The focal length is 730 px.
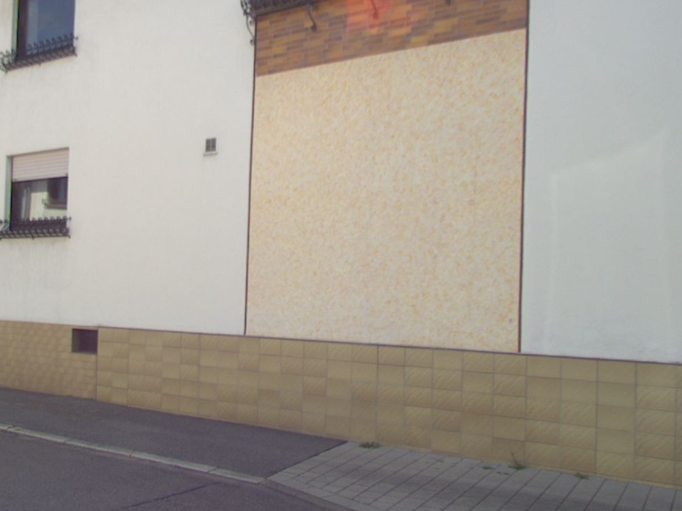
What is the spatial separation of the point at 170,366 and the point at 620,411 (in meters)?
5.12

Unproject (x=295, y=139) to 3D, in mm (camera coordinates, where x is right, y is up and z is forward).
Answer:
(-535, 1321, 8670)

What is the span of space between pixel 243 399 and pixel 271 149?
9.65 feet

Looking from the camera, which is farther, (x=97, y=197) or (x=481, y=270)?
(x=97, y=197)

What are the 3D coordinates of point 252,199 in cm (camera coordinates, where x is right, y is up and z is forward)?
(-108, 66, 888)

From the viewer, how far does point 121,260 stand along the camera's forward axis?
31.9ft

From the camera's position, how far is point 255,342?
865 centimetres

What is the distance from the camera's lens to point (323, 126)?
8480mm

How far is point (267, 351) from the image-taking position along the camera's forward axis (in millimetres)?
8601

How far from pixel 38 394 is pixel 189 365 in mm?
2856

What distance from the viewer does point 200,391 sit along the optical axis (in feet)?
29.3

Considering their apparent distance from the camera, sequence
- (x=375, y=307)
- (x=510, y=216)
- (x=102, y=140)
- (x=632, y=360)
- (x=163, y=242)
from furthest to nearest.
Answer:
1. (x=102, y=140)
2. (x=163, y=242)
3. (x=375, y=307)
4. (x=510, y=216)
5. (x=632, y=360)

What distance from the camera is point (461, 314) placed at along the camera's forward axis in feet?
25.2

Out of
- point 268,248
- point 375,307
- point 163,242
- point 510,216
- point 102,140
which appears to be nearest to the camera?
point 510,216

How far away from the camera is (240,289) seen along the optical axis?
8866 millimetres

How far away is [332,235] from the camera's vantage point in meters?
8.35

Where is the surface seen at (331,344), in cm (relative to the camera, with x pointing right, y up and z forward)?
(-11, -97, 823)

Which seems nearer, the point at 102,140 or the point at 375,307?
the point at 375,307

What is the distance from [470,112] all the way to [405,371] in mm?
2652

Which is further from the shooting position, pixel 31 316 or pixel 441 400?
pixel 31 316

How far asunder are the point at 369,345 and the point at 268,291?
56.6 inches

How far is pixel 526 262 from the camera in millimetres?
7479

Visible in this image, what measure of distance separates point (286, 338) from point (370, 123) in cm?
252
